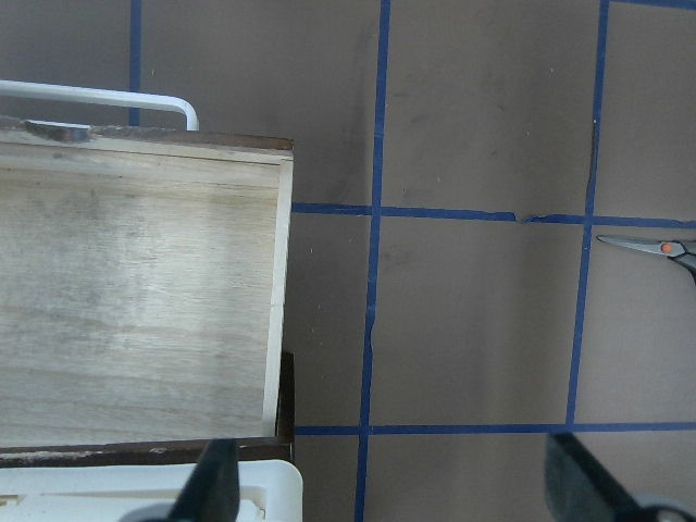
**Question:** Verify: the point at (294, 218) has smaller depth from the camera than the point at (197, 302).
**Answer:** no

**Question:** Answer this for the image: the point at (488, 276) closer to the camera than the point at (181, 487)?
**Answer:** no

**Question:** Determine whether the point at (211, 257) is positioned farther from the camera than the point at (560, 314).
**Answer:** no

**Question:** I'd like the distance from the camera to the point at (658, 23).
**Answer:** roughly 54.2 centimeters

